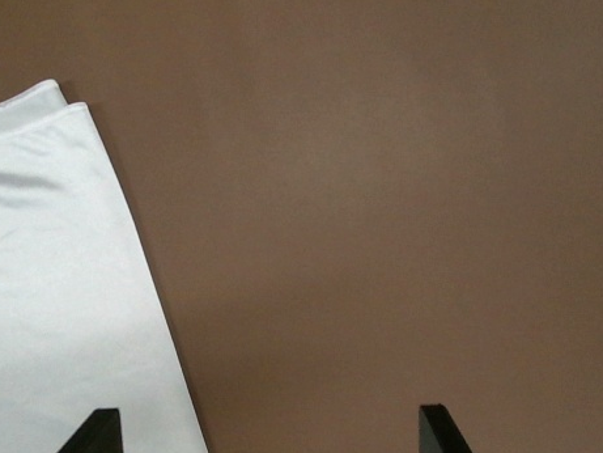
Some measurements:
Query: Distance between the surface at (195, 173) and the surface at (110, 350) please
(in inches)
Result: 9.9
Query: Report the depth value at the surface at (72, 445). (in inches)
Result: 4.9
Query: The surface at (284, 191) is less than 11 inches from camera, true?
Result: nope
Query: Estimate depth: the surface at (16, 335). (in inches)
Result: 25.3
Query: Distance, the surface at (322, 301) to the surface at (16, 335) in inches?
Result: 15.5
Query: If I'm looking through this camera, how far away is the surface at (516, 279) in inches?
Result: 26.2
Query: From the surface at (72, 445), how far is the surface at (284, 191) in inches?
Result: 21.2
